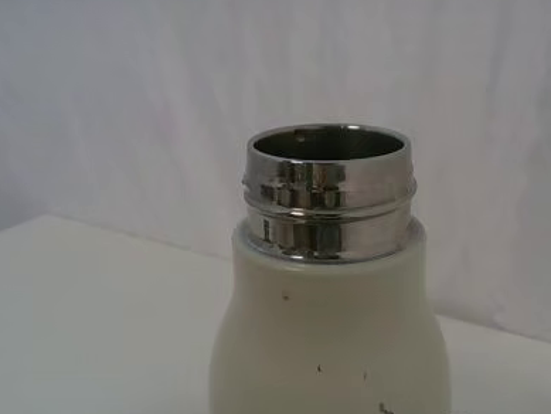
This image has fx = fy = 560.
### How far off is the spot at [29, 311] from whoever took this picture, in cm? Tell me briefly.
About 53.6 centimetres.

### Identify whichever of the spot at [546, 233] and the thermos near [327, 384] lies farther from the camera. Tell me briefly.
The spot at [546, 233] is more distant.

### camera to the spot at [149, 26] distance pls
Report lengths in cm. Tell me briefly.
53.5 centimetres.

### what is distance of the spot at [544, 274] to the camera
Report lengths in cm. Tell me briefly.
40.2 centimetres or so.

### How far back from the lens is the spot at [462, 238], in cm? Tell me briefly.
Depth: 43.0 centimetres.

